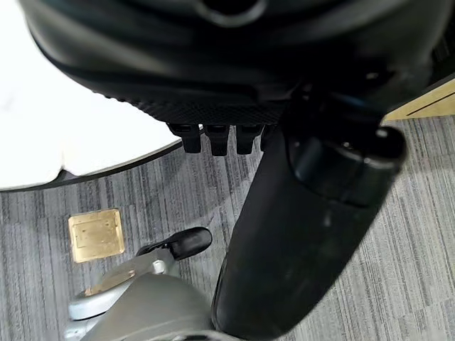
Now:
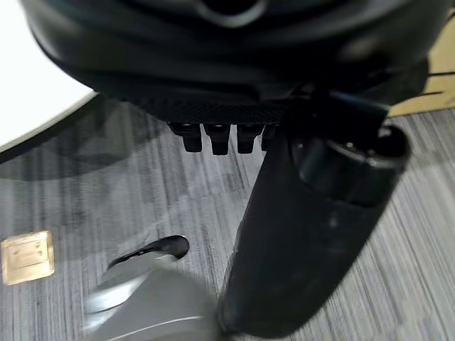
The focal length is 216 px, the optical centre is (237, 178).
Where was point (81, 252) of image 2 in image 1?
[150, 232]
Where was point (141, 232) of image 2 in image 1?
[206, 215]
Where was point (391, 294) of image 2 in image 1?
[425, 281]
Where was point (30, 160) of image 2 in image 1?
hidden
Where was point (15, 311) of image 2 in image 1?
[86, 287]
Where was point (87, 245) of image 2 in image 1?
[156, 225]
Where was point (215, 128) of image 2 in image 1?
on the gripper
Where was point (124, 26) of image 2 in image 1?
on the gripper
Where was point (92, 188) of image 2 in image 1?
[157, 169]
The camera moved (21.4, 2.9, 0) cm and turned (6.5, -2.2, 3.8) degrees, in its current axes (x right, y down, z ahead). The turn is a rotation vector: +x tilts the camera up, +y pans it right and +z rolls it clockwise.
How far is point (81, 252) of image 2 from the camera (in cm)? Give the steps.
In image 1: (150, 232)
Lens distortion: small
Corrected for the turn = (150, 232) rotated by (-6.5, 2.2, -3.8) degrees = (161, 263)
Disparity in x = 161 - 81 = 80 px
Pixels from centre = 161 - 237 = -76 px
Depth = (focal length · move right - pixels from centre · move ahead) / disparity = (216 · 21.4 - (-76) · 0) / 80 = (4622.4 - 0) / 80 = 4622.4 / 80 = 57.8 cm
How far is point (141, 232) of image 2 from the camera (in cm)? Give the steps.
In image 1: (206, 215)
Lens distortion: small
Corrected for the turn = (206, 215) rotated by (-6.5, 2.2, -3.8) degrees = (217, 242)
Disparity in x = 217 - 141 = 76 px
Pixels from centre = 217 - 237 = -20 px
Depth = (focal length · move right - pixels from centre · move ahead) / disparity = (216 · 21.4 - (-20) · 0) / 76 = (4622.4 - 0) / 76 = 4622.4 / 76 = 60.8 cm
